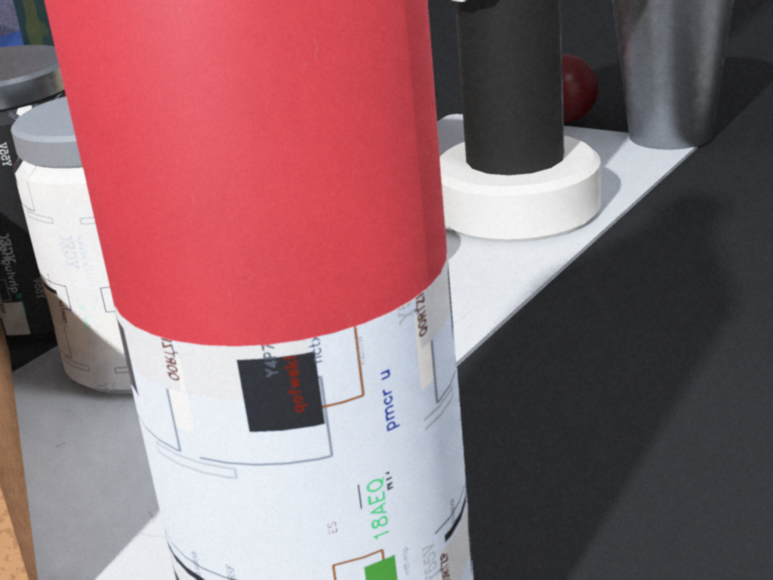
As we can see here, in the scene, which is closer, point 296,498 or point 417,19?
point 417,19

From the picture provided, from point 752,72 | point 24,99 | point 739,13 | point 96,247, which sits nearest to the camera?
point 96,247

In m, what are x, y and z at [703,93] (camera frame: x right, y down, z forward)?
(0.211, -0.131, 0.755)

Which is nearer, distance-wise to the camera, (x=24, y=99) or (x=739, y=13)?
(x=24, y=99)

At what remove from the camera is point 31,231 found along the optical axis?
52.5 cm

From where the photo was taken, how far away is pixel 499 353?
555mm

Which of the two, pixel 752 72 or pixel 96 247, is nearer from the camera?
pixel 96 247

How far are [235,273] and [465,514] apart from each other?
11.4 centimetres

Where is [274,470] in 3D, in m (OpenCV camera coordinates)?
(-0.027, 0.044, 0.275)

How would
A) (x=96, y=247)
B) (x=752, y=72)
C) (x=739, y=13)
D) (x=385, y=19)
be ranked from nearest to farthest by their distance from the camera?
(x=385, y=19) → (x=96, y=247) → (x=752, y=72) → (x=739, y=13)

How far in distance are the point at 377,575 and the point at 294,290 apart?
8.6cm

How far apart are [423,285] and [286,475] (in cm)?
5.7

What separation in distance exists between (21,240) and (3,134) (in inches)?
2.22

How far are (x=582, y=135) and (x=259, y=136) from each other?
608mm

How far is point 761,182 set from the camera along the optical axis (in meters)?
0.715

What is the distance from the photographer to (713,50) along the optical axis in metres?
0.741

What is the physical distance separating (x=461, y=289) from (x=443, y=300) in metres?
0.328

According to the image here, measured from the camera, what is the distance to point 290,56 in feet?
0.761

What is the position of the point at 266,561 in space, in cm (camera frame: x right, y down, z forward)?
(-3.1, 6.9, 28.8)

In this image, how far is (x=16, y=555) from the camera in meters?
0.387

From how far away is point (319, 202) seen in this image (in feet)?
0.810

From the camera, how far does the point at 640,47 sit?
0.745 metres

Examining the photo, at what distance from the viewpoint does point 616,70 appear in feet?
3.154
